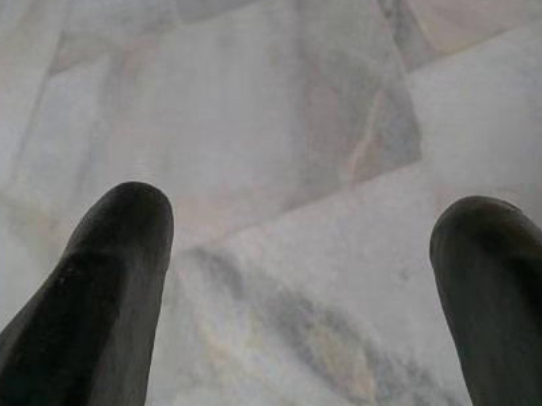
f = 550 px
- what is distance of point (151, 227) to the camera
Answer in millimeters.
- Approximately 93 mm
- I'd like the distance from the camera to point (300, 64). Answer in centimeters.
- Approximately 77.4 cm
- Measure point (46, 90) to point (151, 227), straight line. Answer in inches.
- Approximately 30.7 in
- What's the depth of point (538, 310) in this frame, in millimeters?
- Approximately 69 mm
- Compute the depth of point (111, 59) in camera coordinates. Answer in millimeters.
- Approximately 797 mm
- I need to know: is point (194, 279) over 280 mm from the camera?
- Yes
